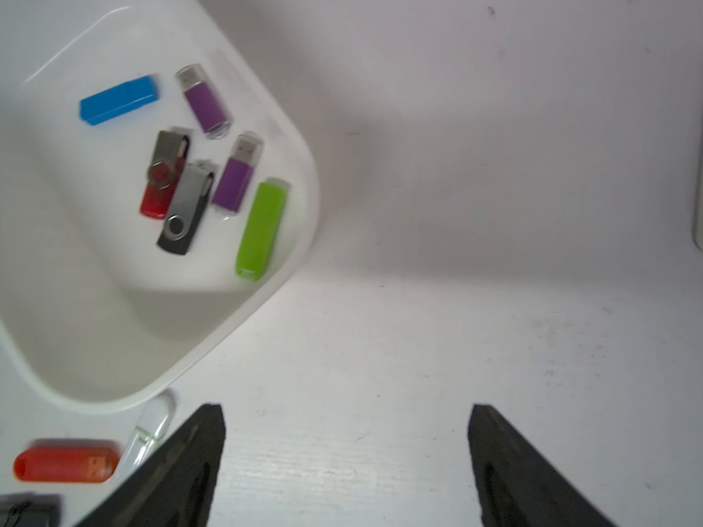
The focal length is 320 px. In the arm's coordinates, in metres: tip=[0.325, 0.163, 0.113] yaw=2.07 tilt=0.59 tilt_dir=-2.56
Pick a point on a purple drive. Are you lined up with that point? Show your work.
Purple drive: pixel (247, 149)
Where the gripper would land: (346, 350)
Gap right in the picture ≈ -0.067 m
Gap up in the picture ≈ 0.121 m
Picture right, in the arm's axes = (cos(yaw), sin(yaw)) = (cos(2.07), sin(2.07)) = (-0.479, 0.878)
Picture up, in the arm's axes = (-sin(yaw), cos(yaw)) = (-0.878, -0.479)
Move = gap right × picture right + gap up × picture up = -0.067 × (-0.479, 0.878) + 0.121 × (-0.878, -0.479) = (-0.074, -0.117) m
Goal = tip + move = (0.325, 0.163) + (-0.074, -0.117) = (0.251, 0.046) m
Distance to move = √((-0.074)² + (-0.117)²) = 0.138 m
Lined up (within 0.02 m)? 0.138 ≥ 0.02, so no
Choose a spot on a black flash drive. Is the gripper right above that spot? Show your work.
Black flash drive: pixel (193, 188)
Where the gripper would land: (346, 350)
Gap right in the picture ≈ -0.100 m
Gap up in the picture ≈ 0.094 m
Picture right, in the arm's axes = (cos(yaw), sin(yaw)) = (cos(2.07), sin(2.07)) = (-0.479, 0.878)
Picture up, in the arm's axes = (-sin(yaw), cos(yaw)) = (-0.878, -0.479)
Move = gap right × picture right + gap up × picture up = -0.100 × (-0.479, 0.878) + 0.094 × (-0.878, -0.479) = (-0.035, -0.133) m
Goal = tip + move = (0.325, 0.163) + (-0.035, -0.133) = (0.290, 0.030) m
Distance to move = √((-0.035)² + (-0.133)²) = 0.138 m
Lined up (within 0.02 m)? 0.138 ≥ 0.02, so no
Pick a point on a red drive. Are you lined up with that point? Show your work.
Red drive: pixel (168, 160)
Where the gripper would land: (346, 350)
Gap right in the picture ≈ -0.116 m
Gap up in the picture ≈ 0.111 m
Picture right, in the arm's axes = (cos(yaw), sin(yaw)) = (cos(2.07), sin(2.07)) = (-0.479, 0.878)
Picture up, in the arm's axes = (-sin(yaw), cos(yaw)) = (-0.878, -0.479)
Move = gap right × picture right + gap up × picture up = -0.116 × (-0.479, 0.878) + 0.111 × (-0.878, -0.479) = (-0.042, -0.155) m
Goal = tip + move = (0.325, 0.163) + (-0.042, -0.155) = (0.283, 0.008) m
Distance to move = √((-0.042)² + (-0.155)²) = 0.161 m
Lined up (within 0.02 m)? 0.161 ≥ 0.02, so no
